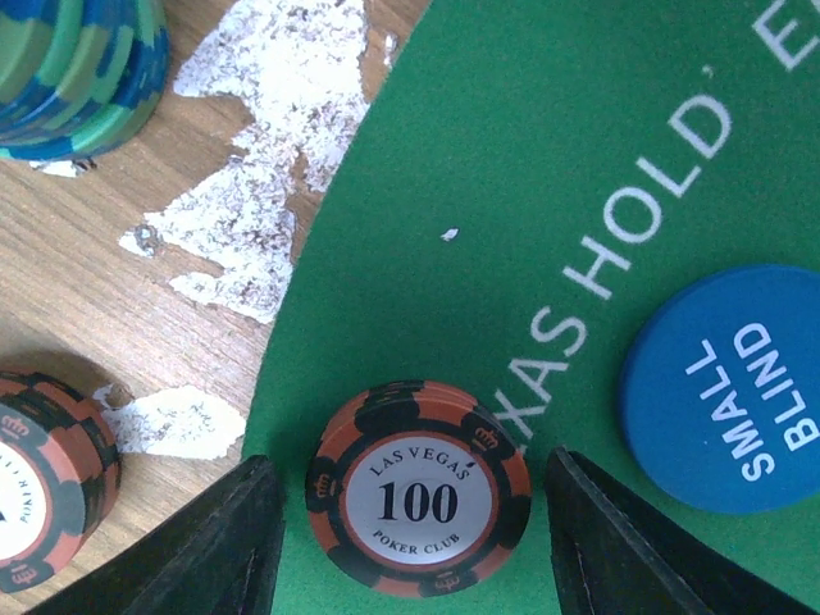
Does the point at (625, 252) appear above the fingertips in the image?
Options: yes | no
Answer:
yes
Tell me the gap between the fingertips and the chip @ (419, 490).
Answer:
1.0 centimeters
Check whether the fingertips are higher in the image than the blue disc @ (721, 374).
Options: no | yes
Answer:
no
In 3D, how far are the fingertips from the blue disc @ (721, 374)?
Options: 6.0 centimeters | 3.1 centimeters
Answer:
6.0 centimeters
